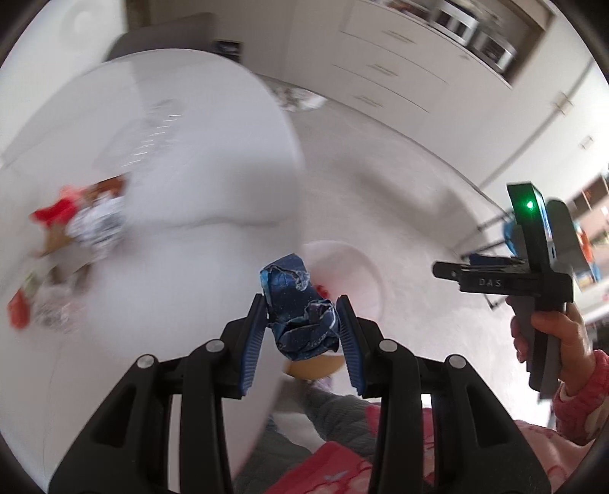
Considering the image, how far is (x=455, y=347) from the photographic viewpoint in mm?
1021

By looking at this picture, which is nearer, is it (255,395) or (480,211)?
(255,395)

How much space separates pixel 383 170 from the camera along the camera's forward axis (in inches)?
55.18

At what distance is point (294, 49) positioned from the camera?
1311 millimetres

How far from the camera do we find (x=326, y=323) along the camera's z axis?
0.342 feet

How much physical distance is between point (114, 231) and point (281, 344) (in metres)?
0.23

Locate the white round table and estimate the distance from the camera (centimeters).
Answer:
(190, 189), 25.8 centimeters

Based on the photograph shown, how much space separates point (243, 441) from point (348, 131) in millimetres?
1731

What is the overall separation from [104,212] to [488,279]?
0.39m

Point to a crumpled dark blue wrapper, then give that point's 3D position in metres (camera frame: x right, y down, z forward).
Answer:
[299, 310], at (0.000, 0.030, 0.111)

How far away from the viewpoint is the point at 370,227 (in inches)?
47.35

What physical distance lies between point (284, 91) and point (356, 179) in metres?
0.94

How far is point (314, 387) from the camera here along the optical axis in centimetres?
80.9

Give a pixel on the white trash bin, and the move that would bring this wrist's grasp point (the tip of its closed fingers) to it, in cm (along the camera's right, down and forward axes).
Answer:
(353, 274), offset (14.1, 3.1, 46.5)

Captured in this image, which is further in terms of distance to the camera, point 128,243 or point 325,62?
point 325,62

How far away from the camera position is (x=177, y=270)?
0.718ft

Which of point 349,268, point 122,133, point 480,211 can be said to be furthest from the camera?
point 480,211

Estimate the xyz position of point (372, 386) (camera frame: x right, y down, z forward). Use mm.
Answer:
(23, 43, 62)

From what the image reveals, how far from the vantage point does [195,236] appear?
9.33 inches

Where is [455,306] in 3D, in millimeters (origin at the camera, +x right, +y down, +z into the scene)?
(907, 338, 1117)
